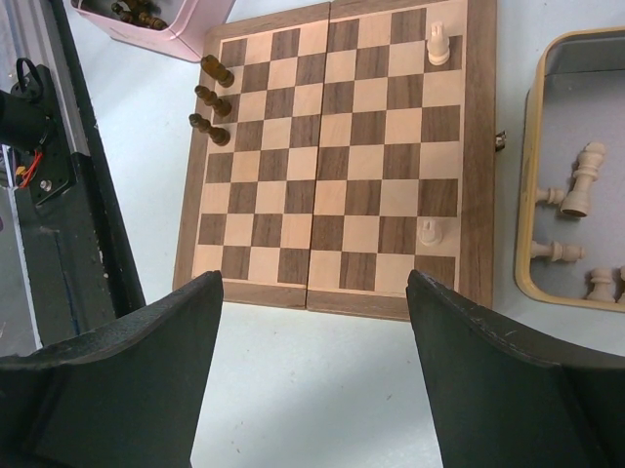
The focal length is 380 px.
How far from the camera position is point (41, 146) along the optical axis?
0.49m

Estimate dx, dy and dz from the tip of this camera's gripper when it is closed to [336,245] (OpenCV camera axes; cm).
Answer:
(1.8, -0.9, 16.9)

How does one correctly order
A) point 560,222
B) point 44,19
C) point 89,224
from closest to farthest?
1. point 560,222
2. point 89,224
3. point 44,19

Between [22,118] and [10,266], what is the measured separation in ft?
0.63

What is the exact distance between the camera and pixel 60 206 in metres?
0.47

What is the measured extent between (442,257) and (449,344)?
19.5 cm

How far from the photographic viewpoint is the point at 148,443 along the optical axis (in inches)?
3.38

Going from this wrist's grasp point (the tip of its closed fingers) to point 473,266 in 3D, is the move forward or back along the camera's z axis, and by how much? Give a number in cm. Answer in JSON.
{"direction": "forward", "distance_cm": 13.1}

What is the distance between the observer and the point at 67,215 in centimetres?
46.8

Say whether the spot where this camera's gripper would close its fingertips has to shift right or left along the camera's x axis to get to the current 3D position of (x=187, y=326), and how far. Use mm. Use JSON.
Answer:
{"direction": "left", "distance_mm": 36}

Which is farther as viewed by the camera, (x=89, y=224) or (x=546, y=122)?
(x=89, y=224)

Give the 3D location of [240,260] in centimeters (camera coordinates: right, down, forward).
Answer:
(-6.9, 2.2, 34.8)

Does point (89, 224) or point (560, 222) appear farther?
point (89, 224)

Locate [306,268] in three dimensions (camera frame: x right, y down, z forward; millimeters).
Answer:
(-9, 28, 325)

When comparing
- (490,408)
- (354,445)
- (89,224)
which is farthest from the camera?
(89,224)

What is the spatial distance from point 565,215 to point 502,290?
0.235 ft

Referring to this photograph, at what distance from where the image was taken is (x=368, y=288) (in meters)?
0.30

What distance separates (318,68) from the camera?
349mm

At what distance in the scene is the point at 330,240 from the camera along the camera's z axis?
321mm

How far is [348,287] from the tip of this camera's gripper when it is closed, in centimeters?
16.4

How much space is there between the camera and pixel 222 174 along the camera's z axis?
370 mm

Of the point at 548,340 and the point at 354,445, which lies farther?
the point at 354,445

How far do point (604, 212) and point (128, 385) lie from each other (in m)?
0.32

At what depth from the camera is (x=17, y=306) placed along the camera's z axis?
47.7 cm

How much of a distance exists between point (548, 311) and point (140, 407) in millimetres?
289

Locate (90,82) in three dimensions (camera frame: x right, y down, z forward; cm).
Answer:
(-30.0, -20.4, 50.1)

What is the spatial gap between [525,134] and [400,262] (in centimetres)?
14.0
